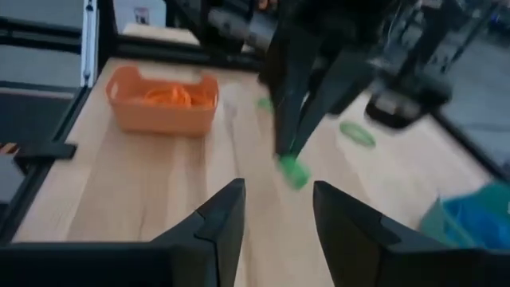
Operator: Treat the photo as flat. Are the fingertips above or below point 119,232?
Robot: Above.
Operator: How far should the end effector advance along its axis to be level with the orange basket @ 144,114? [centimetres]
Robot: 24.6 centimetres.
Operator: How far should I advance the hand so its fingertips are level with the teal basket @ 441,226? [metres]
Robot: 0.166 metres.
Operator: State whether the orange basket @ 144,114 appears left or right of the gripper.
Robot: Left.
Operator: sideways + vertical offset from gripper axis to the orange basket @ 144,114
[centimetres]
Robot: Left 16.2 centimetres, down 2.8 centimetres.
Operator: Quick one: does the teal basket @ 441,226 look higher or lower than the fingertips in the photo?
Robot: Lower.
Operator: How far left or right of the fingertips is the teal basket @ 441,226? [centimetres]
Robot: Right 22.0 centimetres.
